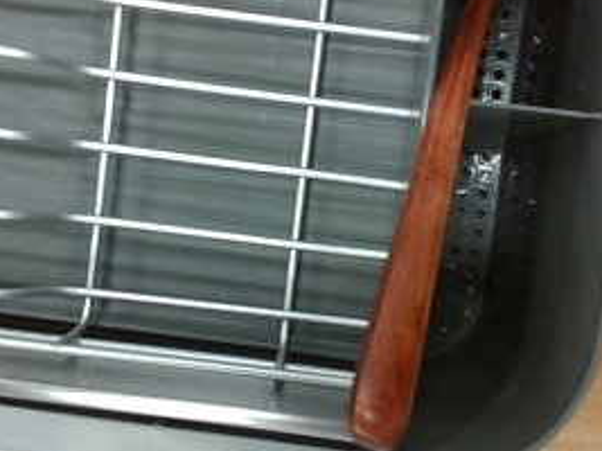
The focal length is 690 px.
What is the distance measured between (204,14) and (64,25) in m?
0.067

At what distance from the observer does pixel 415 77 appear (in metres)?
0.294

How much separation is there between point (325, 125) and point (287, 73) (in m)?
0.028

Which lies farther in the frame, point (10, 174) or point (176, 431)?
point (10, 174)

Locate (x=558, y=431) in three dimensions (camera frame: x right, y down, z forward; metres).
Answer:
(0.068, 0.055, 0.186)

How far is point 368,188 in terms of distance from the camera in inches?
11.88

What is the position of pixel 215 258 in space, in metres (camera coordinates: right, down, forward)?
(-0.038, 0.015, 0.308)

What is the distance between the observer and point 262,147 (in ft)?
0.999

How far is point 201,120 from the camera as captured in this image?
30.5 centimetres

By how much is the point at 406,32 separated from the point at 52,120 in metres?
0.160

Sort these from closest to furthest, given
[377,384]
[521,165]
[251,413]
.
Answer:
[377,384] < [251,413] < [521,165]

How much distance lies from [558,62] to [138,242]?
0.187m

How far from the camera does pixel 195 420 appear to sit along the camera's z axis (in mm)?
225

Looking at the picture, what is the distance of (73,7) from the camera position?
30.3 cm

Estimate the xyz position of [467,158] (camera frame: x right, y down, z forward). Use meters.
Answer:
(0.069, -0.027, 0.284)

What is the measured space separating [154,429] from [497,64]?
0.191 metres

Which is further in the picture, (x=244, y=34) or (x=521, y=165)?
(x=244, y=34)

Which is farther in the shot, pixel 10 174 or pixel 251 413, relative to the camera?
pixel 10 174

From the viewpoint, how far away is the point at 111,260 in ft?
1.015

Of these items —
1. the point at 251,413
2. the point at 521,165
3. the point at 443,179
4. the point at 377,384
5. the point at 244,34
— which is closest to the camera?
the point at 377,384

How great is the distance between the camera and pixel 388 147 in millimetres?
300

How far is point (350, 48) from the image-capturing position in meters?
0.297

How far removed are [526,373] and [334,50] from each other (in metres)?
0.156
